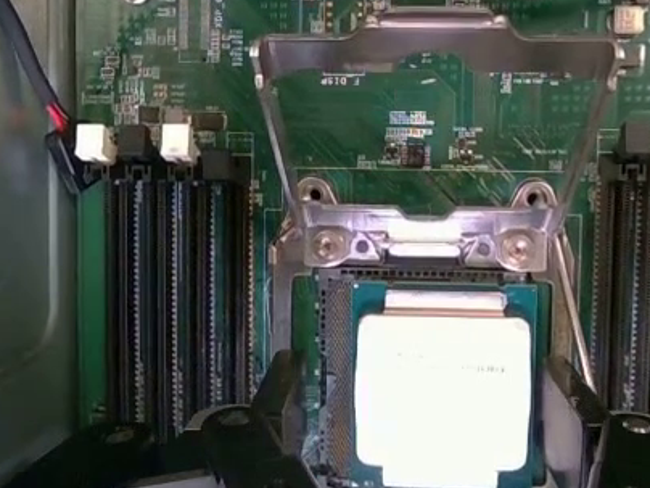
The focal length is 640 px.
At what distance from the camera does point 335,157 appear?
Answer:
It's roughly 160 mm from the lens.
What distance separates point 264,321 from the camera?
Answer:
It's about 167 mm away.
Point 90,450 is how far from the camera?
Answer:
98 mm from the camera.
